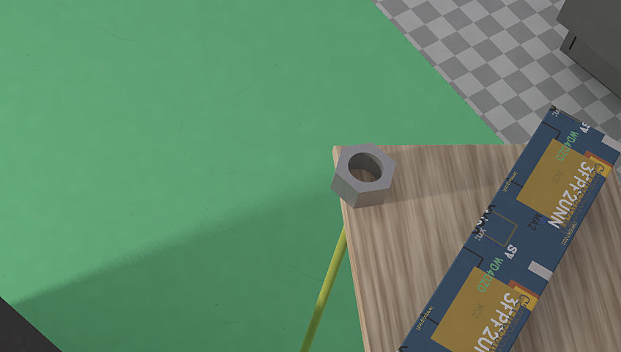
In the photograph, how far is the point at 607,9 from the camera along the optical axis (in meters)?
1.738

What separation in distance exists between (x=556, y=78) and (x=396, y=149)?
1.325m

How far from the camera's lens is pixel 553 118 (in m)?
0.717

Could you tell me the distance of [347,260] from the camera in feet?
3.345

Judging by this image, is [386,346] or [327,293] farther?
[327,293]

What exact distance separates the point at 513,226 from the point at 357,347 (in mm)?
334

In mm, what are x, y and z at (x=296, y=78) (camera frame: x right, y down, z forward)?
(-13, -88, 1119)

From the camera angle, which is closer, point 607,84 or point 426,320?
point 426,320

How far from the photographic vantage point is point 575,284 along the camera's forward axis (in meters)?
0.705

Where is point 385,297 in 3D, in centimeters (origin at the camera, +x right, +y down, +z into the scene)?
(4.1, 6.6, 67.9)

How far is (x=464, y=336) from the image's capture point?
626 millimetres

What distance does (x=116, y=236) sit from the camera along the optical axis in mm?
997

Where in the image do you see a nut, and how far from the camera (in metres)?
(367, 163), 0.719 metres

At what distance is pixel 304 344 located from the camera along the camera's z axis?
90.1 cm

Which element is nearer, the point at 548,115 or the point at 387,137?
the point at 548,115

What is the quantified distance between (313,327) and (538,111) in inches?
45.76

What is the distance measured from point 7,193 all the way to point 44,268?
0.076m

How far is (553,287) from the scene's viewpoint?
701mm
